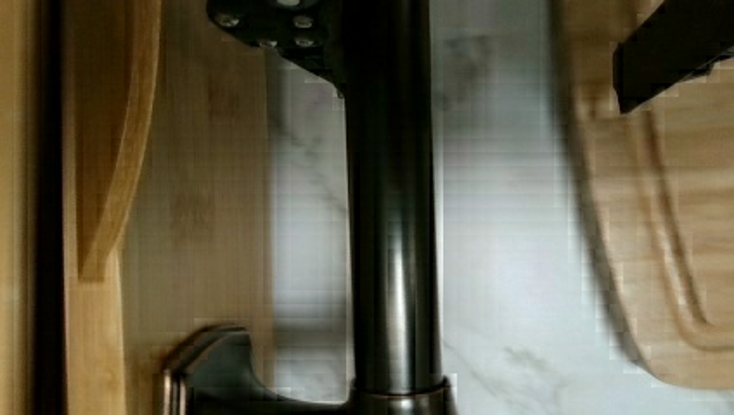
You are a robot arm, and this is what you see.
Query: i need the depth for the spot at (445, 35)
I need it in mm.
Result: The spot at (445, 35) sits about 216 mm away.
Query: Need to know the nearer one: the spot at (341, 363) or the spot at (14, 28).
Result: The spot at (14, 28) is closer.
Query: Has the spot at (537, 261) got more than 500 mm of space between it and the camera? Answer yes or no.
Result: No.
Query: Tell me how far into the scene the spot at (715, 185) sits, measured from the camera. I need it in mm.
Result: Maybe 185 mm.
